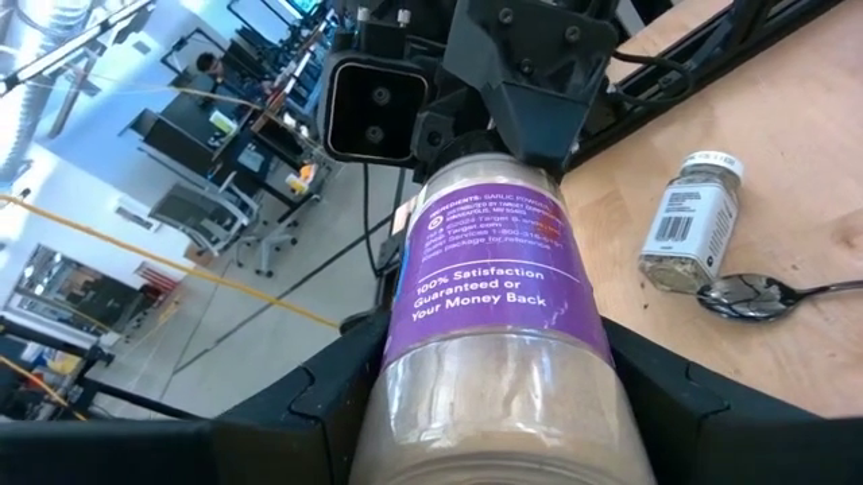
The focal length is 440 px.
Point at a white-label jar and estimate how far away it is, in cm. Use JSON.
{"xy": [696, 214], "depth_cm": 31.5}
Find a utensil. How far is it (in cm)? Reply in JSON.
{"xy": [747, 297], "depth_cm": 29.0}
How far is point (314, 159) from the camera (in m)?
4.452
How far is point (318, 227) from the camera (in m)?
3.818
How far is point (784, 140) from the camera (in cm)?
34.2
